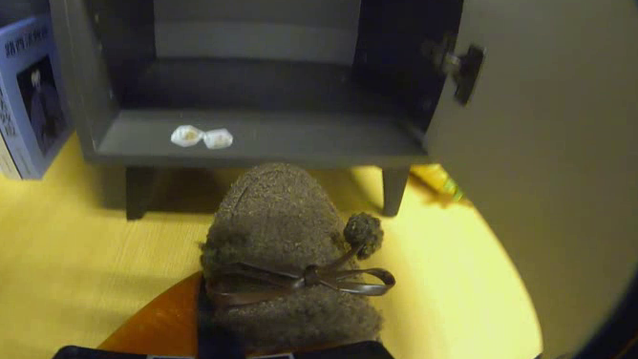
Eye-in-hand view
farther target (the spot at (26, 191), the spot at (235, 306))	the spot at (26, 191)
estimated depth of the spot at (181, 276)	273 millimeters
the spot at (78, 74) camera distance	170 millimeters
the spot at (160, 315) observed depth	99 millimeters
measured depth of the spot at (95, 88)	204 millimeters
